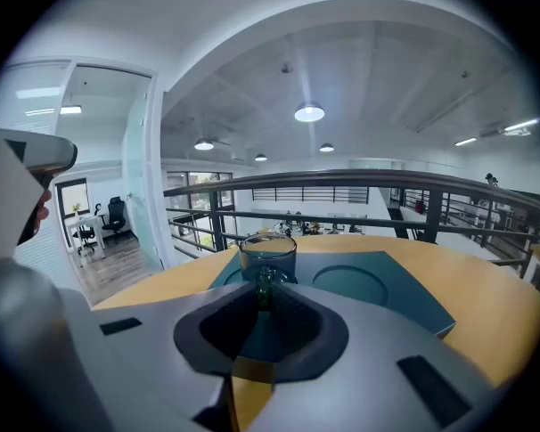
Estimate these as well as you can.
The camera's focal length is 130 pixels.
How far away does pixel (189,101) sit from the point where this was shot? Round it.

I'd estimate 8 feet.

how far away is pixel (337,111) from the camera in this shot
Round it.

I'd say 11 feet.

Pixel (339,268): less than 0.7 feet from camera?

yes

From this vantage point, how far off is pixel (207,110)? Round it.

Estimated at 10 feet.

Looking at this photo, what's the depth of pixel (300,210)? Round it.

22 feet or so.

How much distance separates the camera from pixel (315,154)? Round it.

Around 17 feet.

